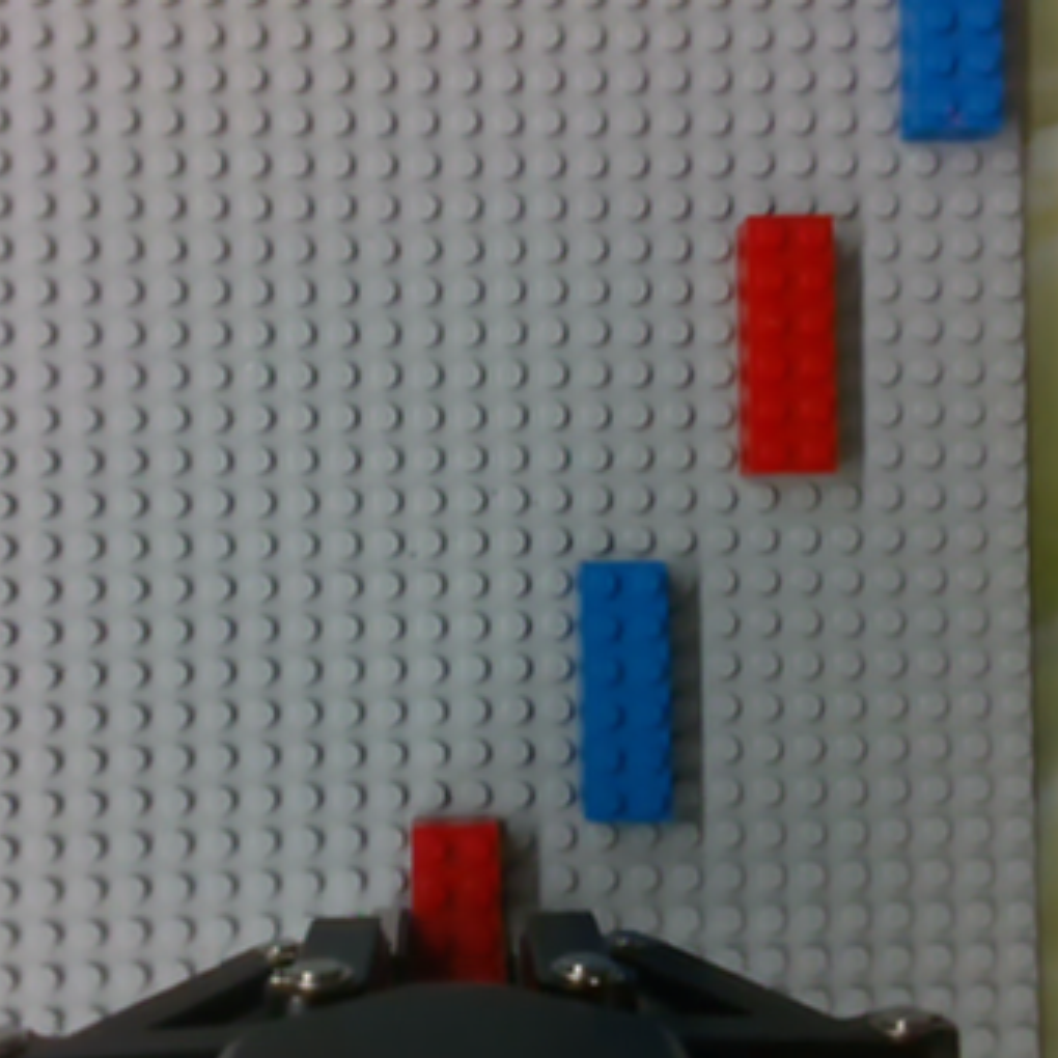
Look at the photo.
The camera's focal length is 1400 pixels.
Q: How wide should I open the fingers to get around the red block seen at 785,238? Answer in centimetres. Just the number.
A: 1.7
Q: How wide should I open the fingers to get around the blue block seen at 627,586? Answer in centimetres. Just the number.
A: 1.6
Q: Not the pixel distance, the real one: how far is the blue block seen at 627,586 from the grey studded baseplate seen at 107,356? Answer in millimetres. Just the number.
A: 105
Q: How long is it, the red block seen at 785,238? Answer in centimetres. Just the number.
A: 4.6
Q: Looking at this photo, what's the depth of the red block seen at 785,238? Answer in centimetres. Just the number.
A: 25.6
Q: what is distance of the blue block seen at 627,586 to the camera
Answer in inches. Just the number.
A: 10.1
